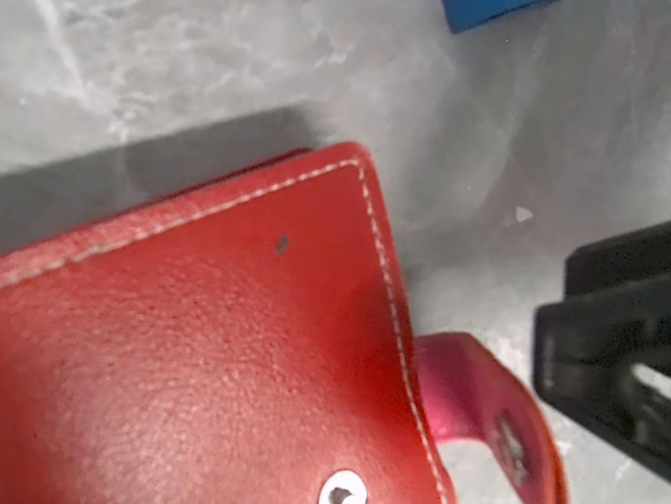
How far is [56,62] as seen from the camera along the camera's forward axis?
0.316ft

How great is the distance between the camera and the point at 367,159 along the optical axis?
0.11 m

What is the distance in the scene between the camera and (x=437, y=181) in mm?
140

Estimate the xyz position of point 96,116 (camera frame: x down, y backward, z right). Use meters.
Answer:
(-0.020, -0.099, -0.039)

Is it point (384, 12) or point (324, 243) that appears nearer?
point (324, 243)

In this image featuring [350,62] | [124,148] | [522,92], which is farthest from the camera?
[522,92]

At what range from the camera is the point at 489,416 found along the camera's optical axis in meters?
0.10

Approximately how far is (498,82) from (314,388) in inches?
3.52

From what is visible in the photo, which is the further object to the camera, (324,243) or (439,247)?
(439,247)

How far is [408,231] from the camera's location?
0.14 metres

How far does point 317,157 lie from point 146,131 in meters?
0.03

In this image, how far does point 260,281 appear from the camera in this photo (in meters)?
0.10

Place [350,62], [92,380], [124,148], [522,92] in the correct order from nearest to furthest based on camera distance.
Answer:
[92,380], [124,148], [350,62], [522,92]

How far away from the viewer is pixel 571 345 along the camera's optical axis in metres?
0.10

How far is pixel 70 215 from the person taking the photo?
96mm

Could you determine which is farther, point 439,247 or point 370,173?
point 439,247

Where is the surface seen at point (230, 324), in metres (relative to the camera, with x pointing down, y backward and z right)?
(0.010, -0.093, -0.016)

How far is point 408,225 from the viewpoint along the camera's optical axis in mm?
135

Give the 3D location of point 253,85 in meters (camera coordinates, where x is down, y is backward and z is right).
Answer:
(-0.028, -0.116, -0.016)

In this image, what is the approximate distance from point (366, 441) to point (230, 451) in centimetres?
2.4

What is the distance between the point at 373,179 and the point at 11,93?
5.8cm

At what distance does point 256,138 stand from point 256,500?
59 millimetres
